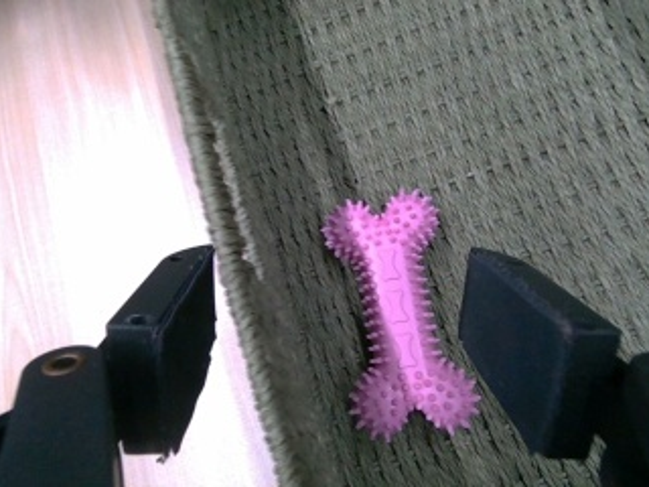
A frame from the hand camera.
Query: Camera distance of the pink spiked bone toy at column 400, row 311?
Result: about 21.0 cm
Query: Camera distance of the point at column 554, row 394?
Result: about 7.2 cm
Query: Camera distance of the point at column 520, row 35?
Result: about 26.8 cm
